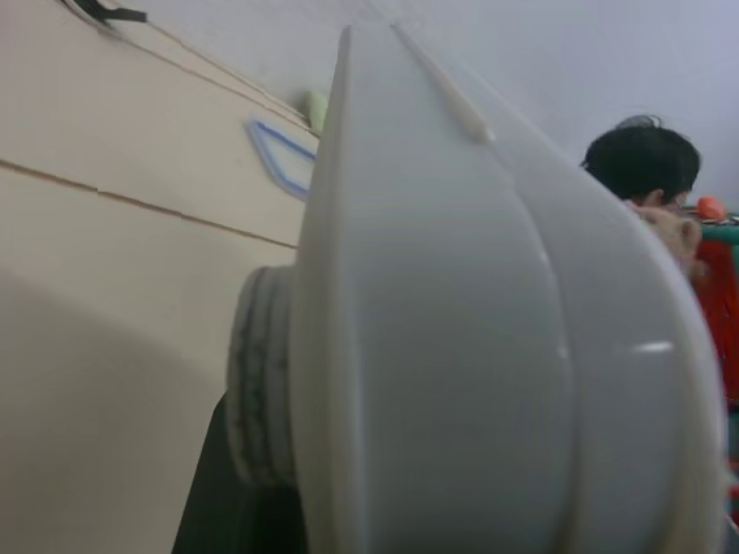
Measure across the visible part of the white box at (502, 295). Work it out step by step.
Actual size ≈ 4.4 cm
Opposite edges: (292, 295), (692, 295)
Size in pixels = 692 - 292 = 400 px
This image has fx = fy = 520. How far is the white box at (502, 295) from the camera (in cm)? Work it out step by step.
Distance from the camera = focal length × actual size / size in pixels = 520 × 4.4 / 400 = 5.7 cm
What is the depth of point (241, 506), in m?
0.061
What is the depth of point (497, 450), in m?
0.049
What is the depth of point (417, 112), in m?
0.079
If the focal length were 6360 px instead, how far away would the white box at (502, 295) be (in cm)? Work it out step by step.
Distance from the camera = focal length × actual size / size in pixels = 6360 × 4.4 / 400 = 70.0 cm
